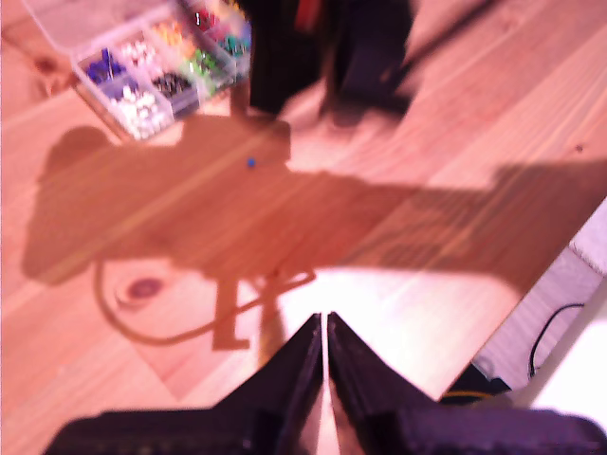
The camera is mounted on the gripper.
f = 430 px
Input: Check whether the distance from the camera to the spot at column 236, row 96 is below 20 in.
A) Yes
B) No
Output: A
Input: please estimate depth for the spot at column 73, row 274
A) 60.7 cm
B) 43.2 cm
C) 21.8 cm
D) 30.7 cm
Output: C
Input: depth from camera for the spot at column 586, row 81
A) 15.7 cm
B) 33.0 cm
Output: B
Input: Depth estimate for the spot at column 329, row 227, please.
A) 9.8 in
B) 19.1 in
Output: A
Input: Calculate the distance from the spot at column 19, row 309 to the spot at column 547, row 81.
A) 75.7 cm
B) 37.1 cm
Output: B
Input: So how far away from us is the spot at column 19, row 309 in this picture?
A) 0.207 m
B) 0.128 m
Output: A
